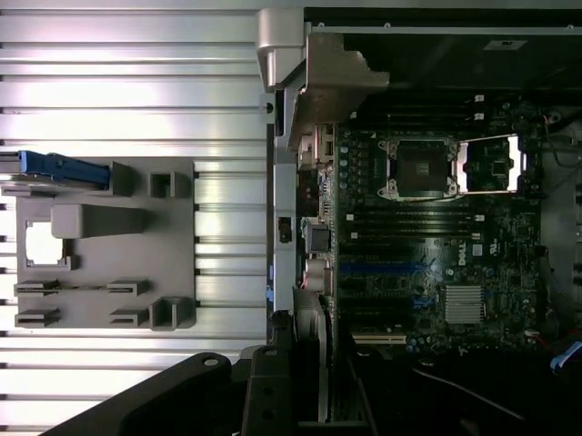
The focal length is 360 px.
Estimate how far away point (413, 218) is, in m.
0.416
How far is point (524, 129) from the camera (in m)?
0.411
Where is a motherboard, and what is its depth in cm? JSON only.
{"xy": [431, 213], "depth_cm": 41.6}
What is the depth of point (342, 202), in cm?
41.8
